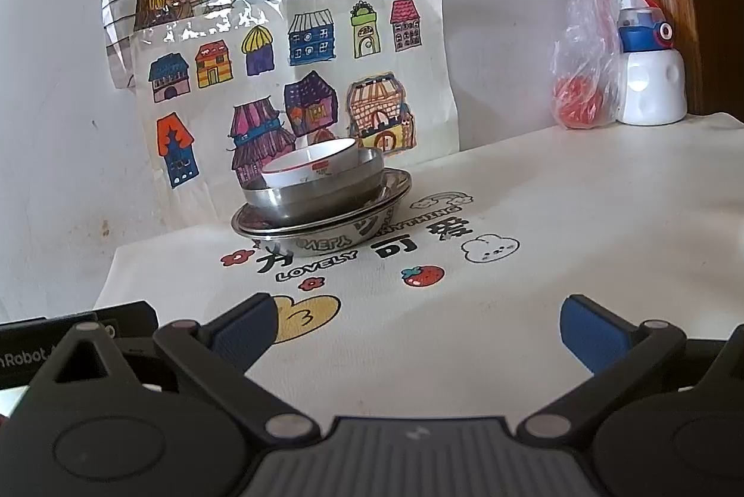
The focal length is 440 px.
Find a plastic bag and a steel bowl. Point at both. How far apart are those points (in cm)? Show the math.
Plastic bag: at (584, 100), depth ≈ 53.1 cm
Steel bowl: at (293, 205), depth ≈ 33.4 cm
Difference across the image ≈ 33.5 cm
Depth difference = 53.1 - 33.4 = 19.7 cm
Total distance = √(difference across the image² + depth difference²) = √(33.5² + 19.7²) = 38.9 cm
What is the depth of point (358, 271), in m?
0.309
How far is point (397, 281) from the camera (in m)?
0.288
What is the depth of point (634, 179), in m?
0.370
